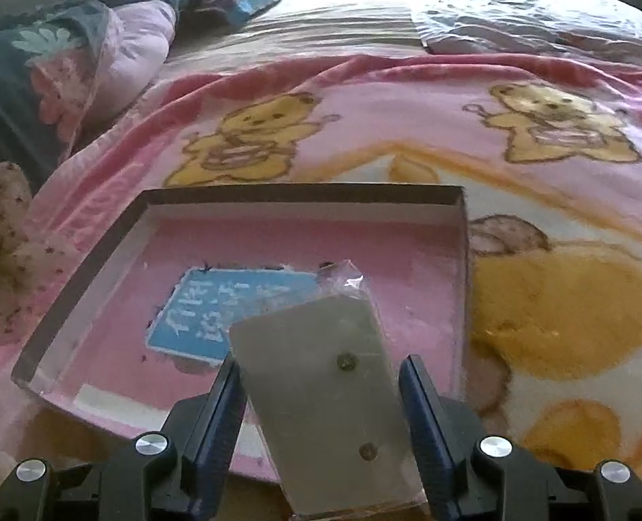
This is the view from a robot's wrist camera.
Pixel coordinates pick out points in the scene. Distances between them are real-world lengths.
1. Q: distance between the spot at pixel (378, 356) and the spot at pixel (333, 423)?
2.2 centimeters.
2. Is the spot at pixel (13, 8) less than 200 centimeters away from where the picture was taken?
Yes.
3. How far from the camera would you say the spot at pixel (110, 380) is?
27.3 centimeters.
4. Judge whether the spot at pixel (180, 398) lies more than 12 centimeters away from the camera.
Yes.
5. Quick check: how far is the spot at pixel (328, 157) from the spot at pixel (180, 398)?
28.6 centimeters.
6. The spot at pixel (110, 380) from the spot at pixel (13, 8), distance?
175.2 centimeters.
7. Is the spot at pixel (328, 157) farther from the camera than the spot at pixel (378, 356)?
Yes.
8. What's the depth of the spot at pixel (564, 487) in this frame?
6.3 centimeters.
